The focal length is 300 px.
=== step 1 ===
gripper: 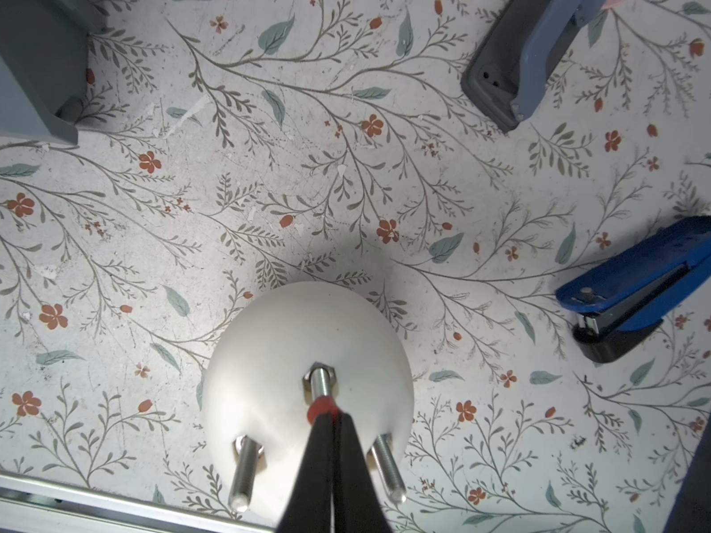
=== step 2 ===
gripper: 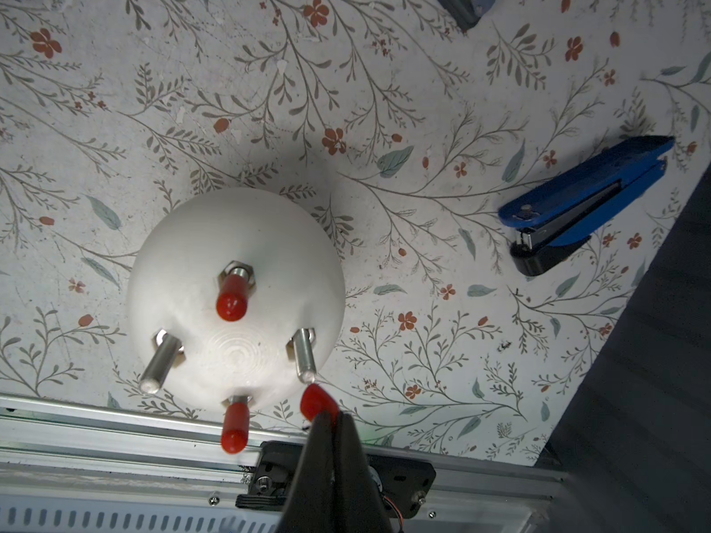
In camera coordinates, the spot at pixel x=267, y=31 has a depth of 190 mm.
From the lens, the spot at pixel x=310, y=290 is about 139 mm away.
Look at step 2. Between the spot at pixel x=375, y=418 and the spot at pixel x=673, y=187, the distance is 373 mm.
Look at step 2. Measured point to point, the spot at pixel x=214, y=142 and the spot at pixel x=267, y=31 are 76 mm apart.
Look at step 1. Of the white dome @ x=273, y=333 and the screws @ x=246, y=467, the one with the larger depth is the white dome.
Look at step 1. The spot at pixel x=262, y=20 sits 205 mm from the camera.
